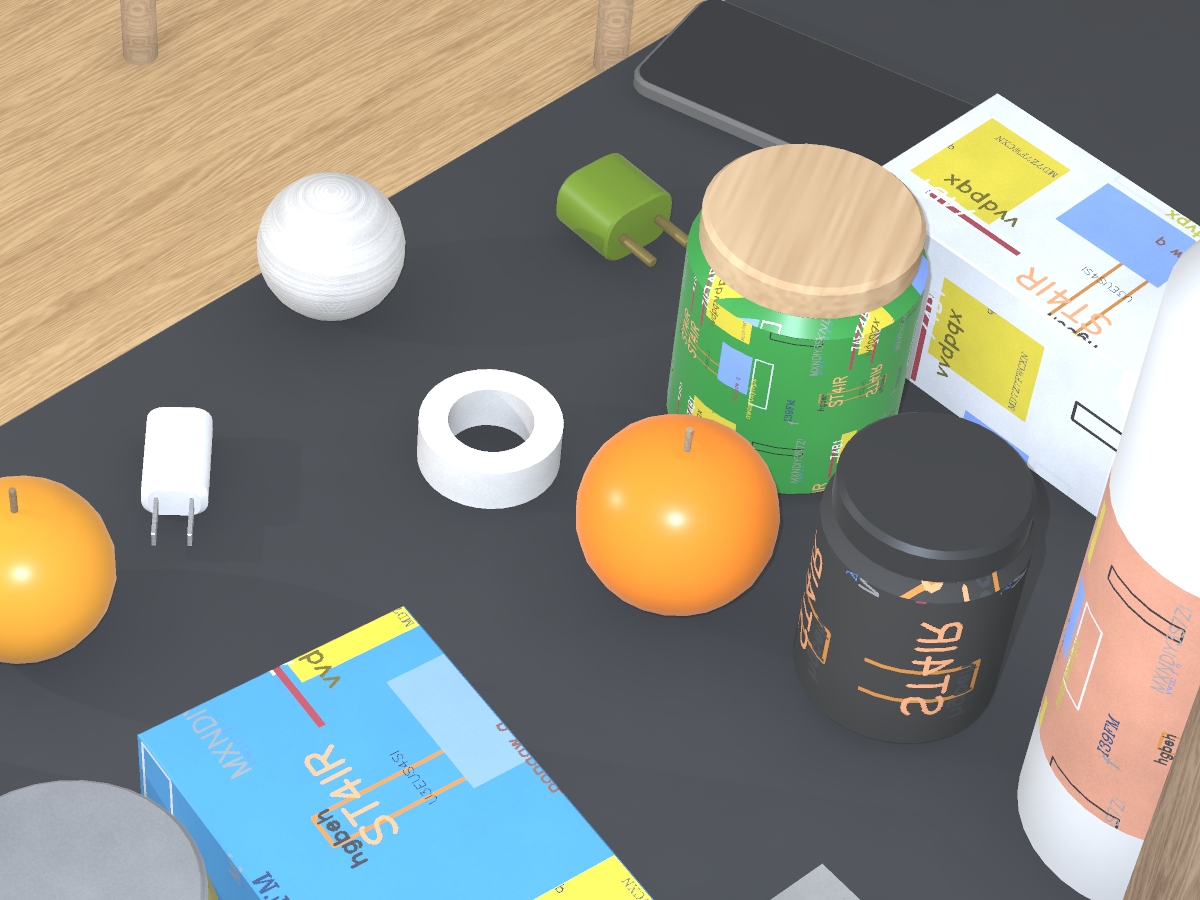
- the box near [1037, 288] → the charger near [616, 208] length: 18 centimetres.
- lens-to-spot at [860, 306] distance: 101 centimetres.
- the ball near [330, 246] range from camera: 109 centimetres.
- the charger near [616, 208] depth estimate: 115 centimetres.
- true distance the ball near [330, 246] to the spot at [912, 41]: 32 centimetres.
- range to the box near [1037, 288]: 106 centimetres.
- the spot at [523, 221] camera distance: 117 centimetres.
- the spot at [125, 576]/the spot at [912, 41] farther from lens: The spot at [912, 41].
